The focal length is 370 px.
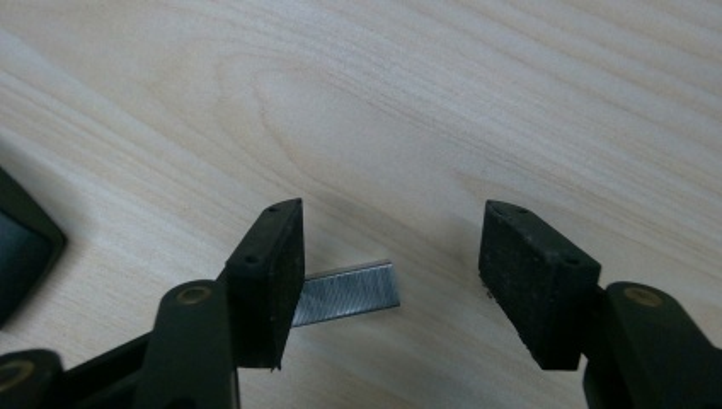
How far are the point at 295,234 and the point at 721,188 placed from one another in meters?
0.13

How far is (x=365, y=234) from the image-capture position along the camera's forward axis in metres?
0.12

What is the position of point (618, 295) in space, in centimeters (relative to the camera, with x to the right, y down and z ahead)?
(4.6, 1.6, 6.5)

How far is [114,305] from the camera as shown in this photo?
0.11m

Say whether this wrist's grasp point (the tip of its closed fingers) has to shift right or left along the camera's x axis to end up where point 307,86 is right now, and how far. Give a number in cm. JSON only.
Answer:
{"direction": "left", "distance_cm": 2.6}

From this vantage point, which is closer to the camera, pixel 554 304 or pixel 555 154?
pixel 554 304

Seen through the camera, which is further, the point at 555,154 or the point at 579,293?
the point at 555,154

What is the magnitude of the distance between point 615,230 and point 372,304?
8.0 centimetres

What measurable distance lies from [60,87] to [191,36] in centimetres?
4.5

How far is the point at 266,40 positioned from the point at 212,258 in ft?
0.23

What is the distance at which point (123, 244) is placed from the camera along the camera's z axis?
4.51 inches

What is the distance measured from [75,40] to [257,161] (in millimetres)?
71

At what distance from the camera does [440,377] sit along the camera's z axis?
113mm

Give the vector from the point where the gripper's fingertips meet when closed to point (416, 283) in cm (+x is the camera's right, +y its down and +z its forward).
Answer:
(0.8, 1.8, 0.2)

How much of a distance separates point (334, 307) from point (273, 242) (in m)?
0.04

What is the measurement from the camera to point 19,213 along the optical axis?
0.10 meters

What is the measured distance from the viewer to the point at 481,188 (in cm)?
11.6

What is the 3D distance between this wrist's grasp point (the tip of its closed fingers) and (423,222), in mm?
11

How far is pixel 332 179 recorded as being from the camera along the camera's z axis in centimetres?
11.5

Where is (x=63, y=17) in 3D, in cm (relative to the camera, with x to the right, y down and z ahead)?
(-9.5, -6.0, 11.8)

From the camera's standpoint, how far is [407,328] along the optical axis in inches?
4.49

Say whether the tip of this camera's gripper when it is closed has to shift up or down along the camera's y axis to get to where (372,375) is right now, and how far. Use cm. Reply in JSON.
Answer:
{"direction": "down", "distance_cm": 4.6}

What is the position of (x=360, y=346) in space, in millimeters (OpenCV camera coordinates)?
(0, 44, 114)

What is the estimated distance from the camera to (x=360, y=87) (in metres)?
0.12
